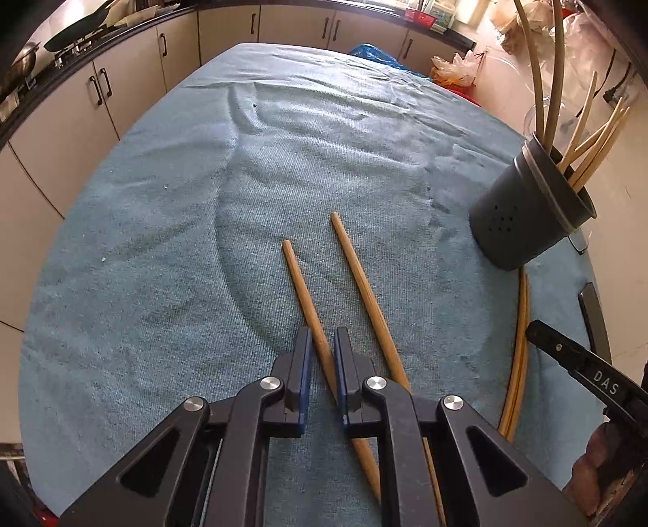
how much farther is point (492, 335) compared to point (146, 407)
Point (492, 335) sits 5.7 centimeters further back.

Report the depth value at point (423, 248).
Point (423, 248) sits about 16.8 centimeters away.

Report the point-to-point distance between point (492, 335) and point (269, 239).
My estimate is 17.1 centimeters.

Depth of point (285, 342) from the viewer?
Around 12.5 centimeters.

Please report the distance between the lens and point (380, 66).
Point (380, 66) sits about 32.5 centimeters away.

